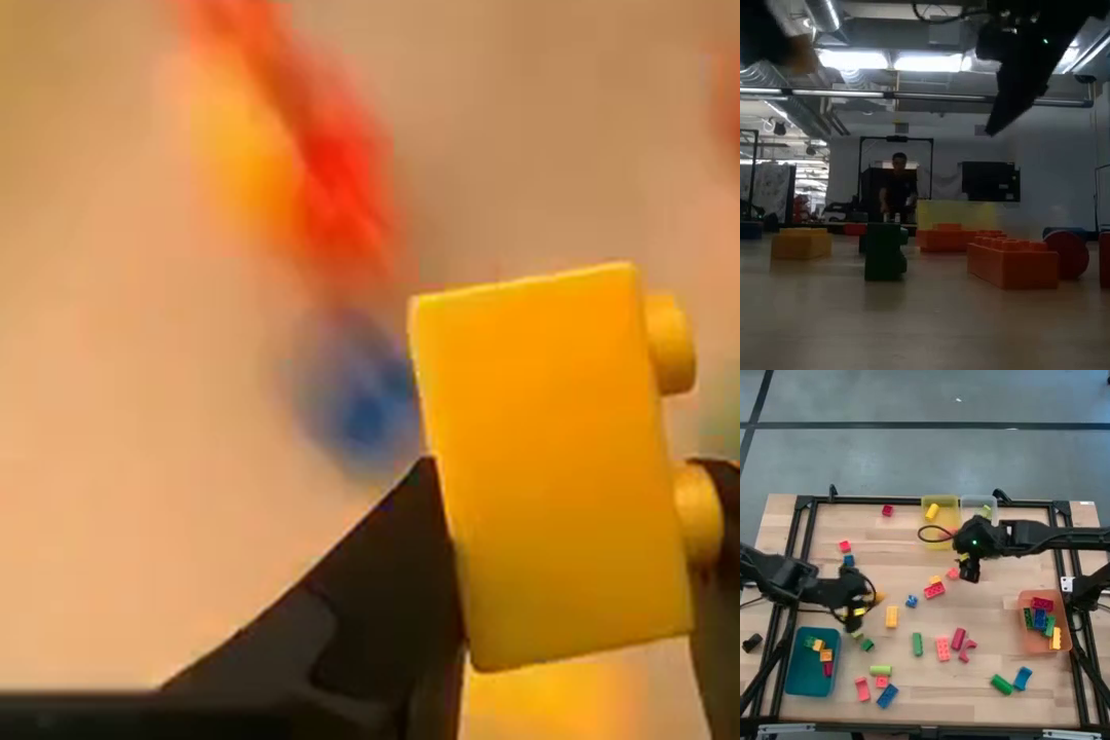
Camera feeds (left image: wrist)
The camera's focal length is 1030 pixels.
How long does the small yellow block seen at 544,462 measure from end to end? approx. 3.2 centimetres
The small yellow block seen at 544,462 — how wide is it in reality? approx. 2.0 centimetres
